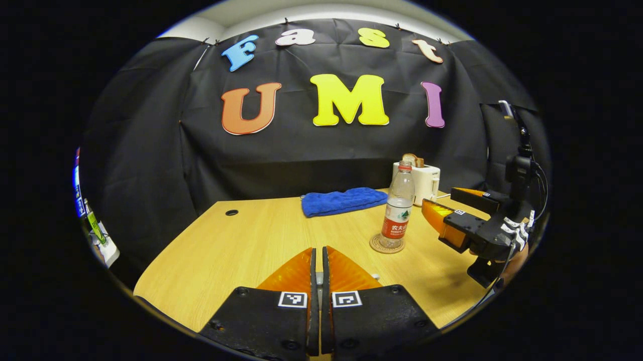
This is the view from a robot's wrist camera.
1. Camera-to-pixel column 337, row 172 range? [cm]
67.1 cm.
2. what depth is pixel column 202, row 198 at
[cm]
66.3 cm.
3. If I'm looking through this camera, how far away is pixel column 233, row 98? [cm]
58.3 cm.
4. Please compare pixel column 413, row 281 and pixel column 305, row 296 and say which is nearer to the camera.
Pixel column 305, row 296.
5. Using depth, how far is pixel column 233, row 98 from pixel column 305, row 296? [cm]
84.3 cm.
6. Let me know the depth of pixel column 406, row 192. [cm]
27.9 cm.
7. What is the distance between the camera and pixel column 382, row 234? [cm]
33.1 cm.
